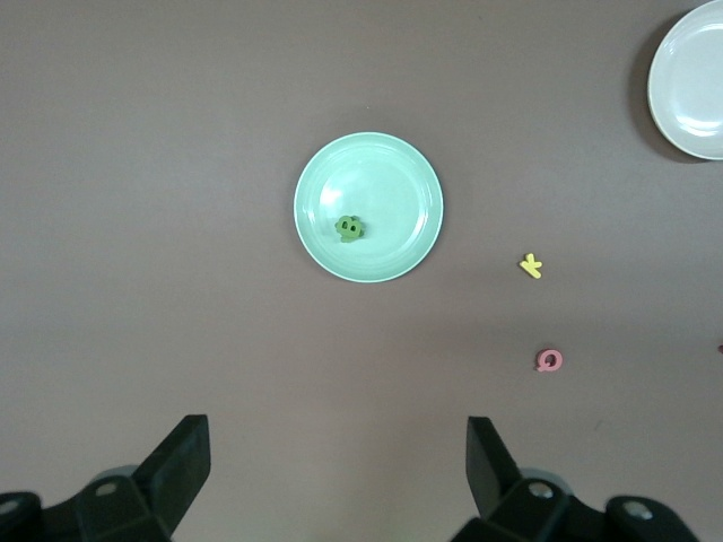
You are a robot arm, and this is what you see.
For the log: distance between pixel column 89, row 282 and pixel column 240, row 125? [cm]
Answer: 31.6cm.
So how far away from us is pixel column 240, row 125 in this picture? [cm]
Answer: 59.8cm.
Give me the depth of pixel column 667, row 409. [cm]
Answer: 64.6cm.
